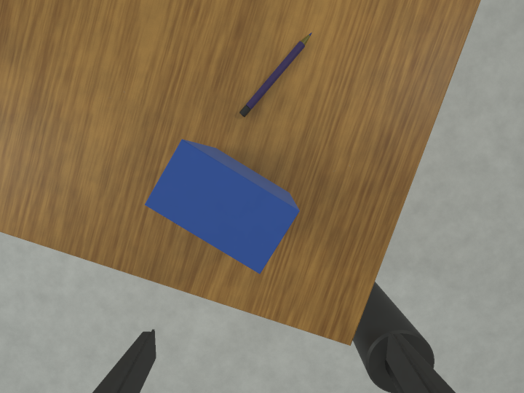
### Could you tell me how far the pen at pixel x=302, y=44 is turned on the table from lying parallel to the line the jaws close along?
About 49°.

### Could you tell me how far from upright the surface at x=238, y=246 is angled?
About 90°.

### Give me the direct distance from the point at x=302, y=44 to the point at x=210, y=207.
About 25.4 centimeters.

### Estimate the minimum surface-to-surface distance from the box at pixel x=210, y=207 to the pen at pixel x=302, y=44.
About 5.3 centimeters.

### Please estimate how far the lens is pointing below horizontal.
About 84°.

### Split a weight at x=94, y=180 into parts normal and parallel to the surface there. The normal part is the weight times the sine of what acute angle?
About 90°.

